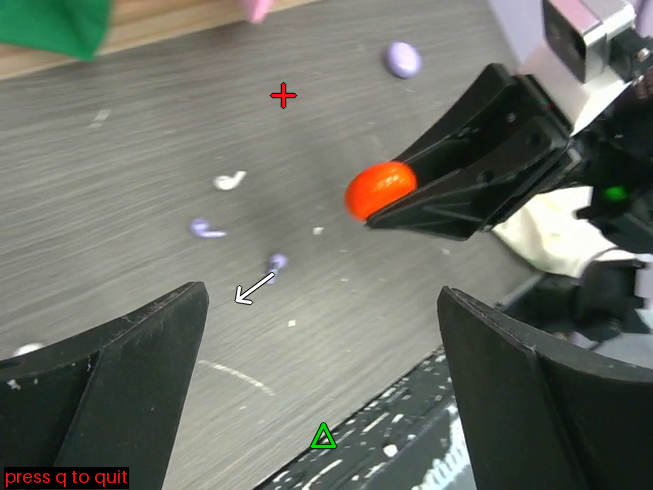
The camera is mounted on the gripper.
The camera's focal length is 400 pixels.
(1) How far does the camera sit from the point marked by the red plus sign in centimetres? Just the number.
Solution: 46.9
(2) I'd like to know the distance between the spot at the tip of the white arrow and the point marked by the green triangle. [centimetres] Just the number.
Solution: 16.2
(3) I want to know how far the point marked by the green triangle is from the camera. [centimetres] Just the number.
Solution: 40.1
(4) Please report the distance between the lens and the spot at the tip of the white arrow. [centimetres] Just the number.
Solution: 39.3
